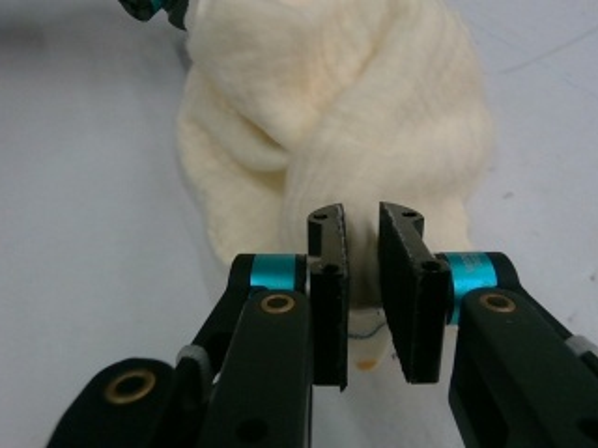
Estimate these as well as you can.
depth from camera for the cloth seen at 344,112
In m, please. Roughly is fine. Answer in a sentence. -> The range from the camera to the cloth seen at 344,112 is 0.15 metres.
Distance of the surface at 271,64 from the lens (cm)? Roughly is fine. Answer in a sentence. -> From the viewpoint of this photo, the surface at 271,64 is 16 centimetres away.
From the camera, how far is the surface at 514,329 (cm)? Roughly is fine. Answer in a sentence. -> Seen from the camera, the surface at 514,329 lies at a depth of 6 centimetres.
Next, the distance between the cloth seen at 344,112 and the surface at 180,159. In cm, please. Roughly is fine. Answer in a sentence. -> Measured in 3D, the distance from the cloth seen at 344,112 to the surface at 180,159 is 8 centimetres.
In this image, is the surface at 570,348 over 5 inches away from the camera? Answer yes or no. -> no
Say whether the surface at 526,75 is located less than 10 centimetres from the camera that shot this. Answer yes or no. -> no
